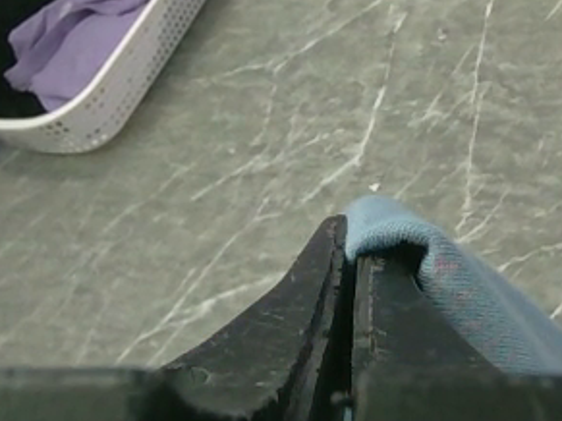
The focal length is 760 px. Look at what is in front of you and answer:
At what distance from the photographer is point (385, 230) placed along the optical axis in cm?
13.4

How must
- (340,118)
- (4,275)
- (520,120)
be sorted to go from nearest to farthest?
(520,120) < (340,118) < (4,275)

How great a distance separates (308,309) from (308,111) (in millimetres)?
711

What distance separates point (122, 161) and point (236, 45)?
19.0 centimetres

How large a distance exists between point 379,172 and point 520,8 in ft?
0.787

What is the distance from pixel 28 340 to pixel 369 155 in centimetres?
37.2

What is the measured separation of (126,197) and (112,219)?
27 mm

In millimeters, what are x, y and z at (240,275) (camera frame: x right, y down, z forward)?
(-35, 58, 713)

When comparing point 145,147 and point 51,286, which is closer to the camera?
point 51,286

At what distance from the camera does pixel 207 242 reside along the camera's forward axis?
0.754 m

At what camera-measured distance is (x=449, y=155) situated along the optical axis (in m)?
0.692

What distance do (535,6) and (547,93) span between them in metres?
0.124

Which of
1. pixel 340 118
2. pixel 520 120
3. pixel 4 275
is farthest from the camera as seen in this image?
pixel 4 275

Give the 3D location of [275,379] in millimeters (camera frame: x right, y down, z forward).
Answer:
(0, 16, 75)

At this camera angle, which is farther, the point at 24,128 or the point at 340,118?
the point at 24,128

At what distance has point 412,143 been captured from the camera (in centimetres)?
71.7

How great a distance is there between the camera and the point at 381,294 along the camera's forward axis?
103 mm

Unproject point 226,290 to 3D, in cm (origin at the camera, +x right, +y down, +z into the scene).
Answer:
(-4.7, 7.1, 71.0)

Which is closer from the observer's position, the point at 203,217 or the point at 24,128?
the point at 203,217

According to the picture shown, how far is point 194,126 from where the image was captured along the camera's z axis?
2.806 ft

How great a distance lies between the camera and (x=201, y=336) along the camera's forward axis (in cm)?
69.3

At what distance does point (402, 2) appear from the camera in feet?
2.739

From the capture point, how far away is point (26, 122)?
84.4cm
